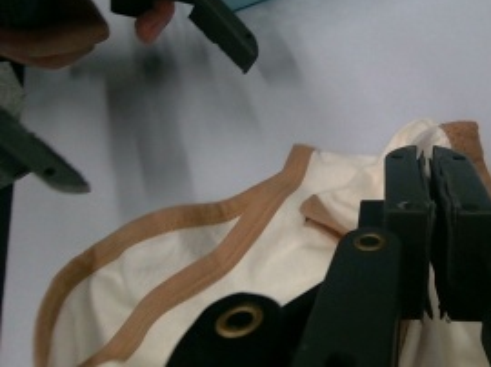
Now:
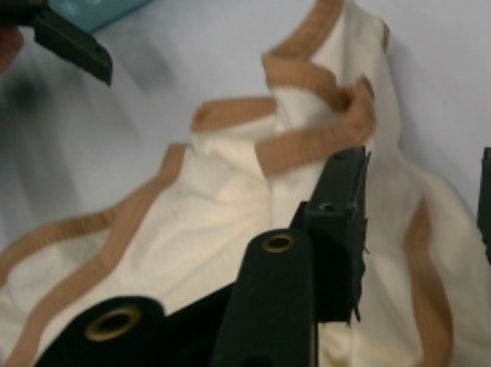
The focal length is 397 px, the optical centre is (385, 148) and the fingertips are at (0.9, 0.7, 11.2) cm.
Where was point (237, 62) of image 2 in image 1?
[365, 68]
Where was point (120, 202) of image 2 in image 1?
[238, 197]
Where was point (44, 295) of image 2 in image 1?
[159, 283]
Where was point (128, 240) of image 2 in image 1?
[251, 242]
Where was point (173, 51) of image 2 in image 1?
[301, 46]
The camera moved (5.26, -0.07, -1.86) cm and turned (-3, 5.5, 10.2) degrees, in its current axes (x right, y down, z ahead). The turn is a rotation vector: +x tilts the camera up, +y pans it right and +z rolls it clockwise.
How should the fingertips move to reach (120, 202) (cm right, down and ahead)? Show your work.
Match in image 1: (238, 197)
Lens distortion: small
Corrected for the turn = (238, 197) rotated by (3, -5.5, -10.2) degrees = (204, 207)
Parallax in x = 204 - 120 = 84 px
Pixels from centre = 204 - 385 = -181 px
Depth = (focal length * move right - pixels from centre * move ahead) / parallax = (397 * 5.26 - (-181) * (-1.86)) / 84 = (2088.22 - 336.66) / 84 = 1751.56 / 84 = 20.9 cm
Right of the camera = (x - centre x) * depth / focal length = (120 - 385) * 20.9 / 397 = -14.0 cm
Down from the camera = (y - centre y) * depth / focal length = (202 - 148) * 20.9 / 397 = 2.8 cm
From the fingertips = (right, down, depth) - fingertips = (-14.0, 2.8, 20.9) - (0.9, 0.7, 11.2) = (-14.9, 2.1, 9.7) cm
Would the fingertips close on that exact spot? no
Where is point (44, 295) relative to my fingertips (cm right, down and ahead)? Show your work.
Match in image 1: (159, 283)
Lens distortion: small
Corrected for the turn = (159, 283) rotated by (3, -5.5, -10.2) degrees = (138, 310)
Parallax in x = 138 - 44 = 94 px
Pixels from centre = 138 - 385 = -247 px
Depth = (focal length * move right - pixels from centre * move ahead) / parallax = (397 * 5.26 - (-247) * (-1.86)) / 94 = (2088.22 - 459.42) / 94 = 1628.8 / 94 = 17.3 cm
Right of the camera ≈ -15.0 cm
Down from the camera ≈ 6.5 cm
From the fingertips = (right, down, depth) - fingertips = (-15.0, 6.5, 17.3) - (0.9, 0.7, 11.2) = (-15.9, 5.8, 6.1) cm
Would the fingertips close on that exact spot? no
